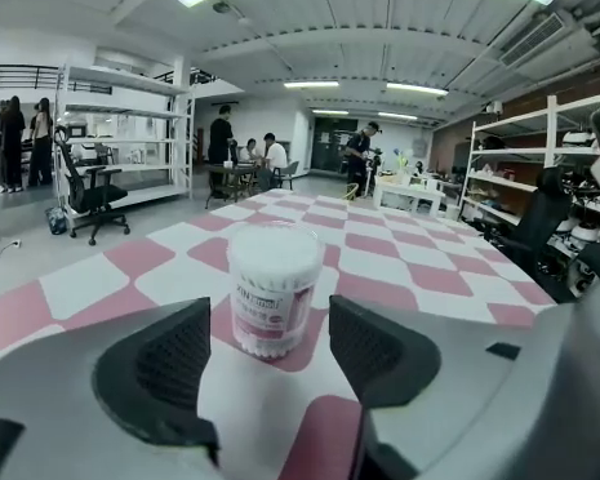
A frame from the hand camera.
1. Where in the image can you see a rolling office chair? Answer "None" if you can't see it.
(94, 196)
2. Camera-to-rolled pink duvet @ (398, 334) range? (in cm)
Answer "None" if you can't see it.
None
